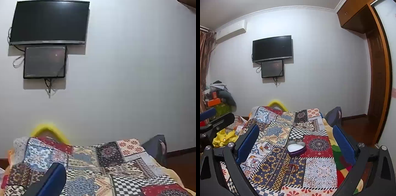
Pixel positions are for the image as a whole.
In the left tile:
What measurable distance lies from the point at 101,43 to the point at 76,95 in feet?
1.803

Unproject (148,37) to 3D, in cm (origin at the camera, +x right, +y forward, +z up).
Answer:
(51.7, 168.8, 66.2)

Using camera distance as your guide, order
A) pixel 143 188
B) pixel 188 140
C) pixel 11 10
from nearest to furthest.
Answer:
pixel 143 188
pixel 11 10
pixel 188 140

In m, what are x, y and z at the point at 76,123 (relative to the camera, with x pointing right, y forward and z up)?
(-0.212, 1.625, -0.242)

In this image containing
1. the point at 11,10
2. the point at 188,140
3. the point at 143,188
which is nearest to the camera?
the point at 143,188

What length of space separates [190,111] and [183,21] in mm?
1175

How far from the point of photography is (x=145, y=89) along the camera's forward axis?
1.739 meters

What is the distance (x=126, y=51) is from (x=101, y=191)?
1.425 metres

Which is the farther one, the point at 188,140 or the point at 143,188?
the point at 188,140

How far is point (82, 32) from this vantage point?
1482 mm

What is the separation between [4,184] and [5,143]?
3.359 feet

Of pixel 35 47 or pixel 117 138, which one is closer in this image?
pixel 35 47

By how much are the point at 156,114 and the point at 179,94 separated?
387 mm

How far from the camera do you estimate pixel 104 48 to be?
1.610m

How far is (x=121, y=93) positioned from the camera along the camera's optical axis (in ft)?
5.551

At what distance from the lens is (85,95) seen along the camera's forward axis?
161.9 cm

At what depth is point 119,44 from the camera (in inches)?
64.39

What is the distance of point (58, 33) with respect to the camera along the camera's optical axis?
1.433m

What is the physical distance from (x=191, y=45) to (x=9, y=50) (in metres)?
2.046

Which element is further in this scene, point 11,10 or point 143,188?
point 11,10

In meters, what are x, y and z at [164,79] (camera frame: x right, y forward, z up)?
(0.735, 1.777, 0.221)

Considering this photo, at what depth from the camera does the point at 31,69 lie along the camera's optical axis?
1416 millimetres

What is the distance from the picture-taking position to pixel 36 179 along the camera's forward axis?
620 millimetres
